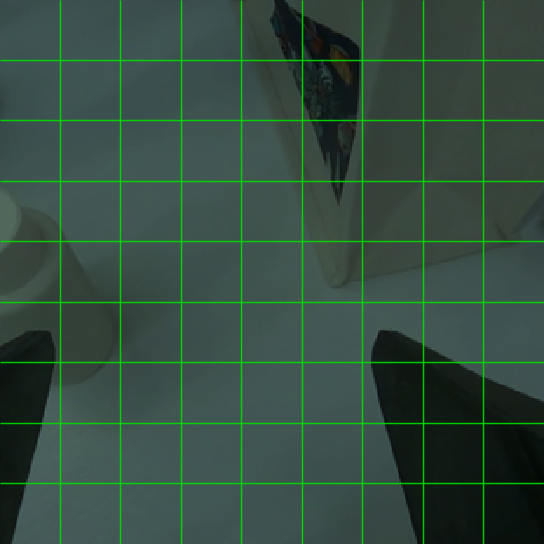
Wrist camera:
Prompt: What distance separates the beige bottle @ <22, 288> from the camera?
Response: 29.7 centimeters

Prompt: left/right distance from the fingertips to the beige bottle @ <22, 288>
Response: Left: 9.9 centimeters

